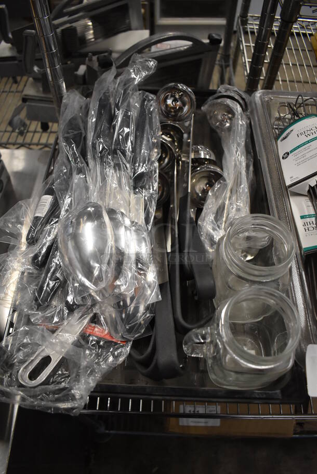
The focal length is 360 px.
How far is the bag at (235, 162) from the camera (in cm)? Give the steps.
Opposite edges: (218, 90), (211, 258)
Actual size ≈ 27.0 cm
Size in the image = √((218 − 211)² + (258 − 90)²) = 168 px
Distance from the camera = focal length × actual size ÷ size in the image = 360 × 27.0 ÷ 168 = 57.9 cm
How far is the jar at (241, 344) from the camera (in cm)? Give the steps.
Opposite edges: (209, 377), (293, 304)
Actual size ≈ 11.9 cm
Size in the image = √((293 − 209)² + (377 − 304)²) = 111 px
Distance from the camera = focal length × actual size ÷ size in the image = 360 × 11.9 ÷ 111 = 38.6 cm
